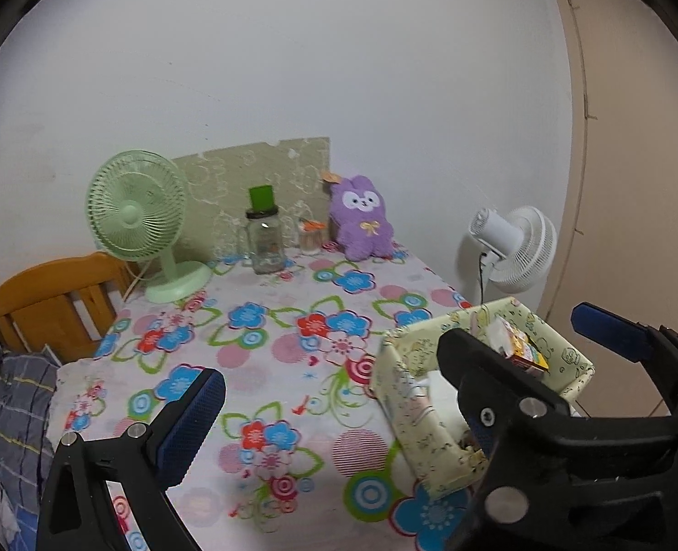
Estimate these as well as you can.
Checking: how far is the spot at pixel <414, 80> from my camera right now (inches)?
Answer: around 24.3 in
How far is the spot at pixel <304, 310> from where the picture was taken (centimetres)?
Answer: around 47.8 cm
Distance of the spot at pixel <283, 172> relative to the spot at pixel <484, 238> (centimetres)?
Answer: around 57.8 cm
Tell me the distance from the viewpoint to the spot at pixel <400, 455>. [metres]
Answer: around 0.238 m
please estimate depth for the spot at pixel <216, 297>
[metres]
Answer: around 0.526 m
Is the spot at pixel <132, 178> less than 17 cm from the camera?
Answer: no
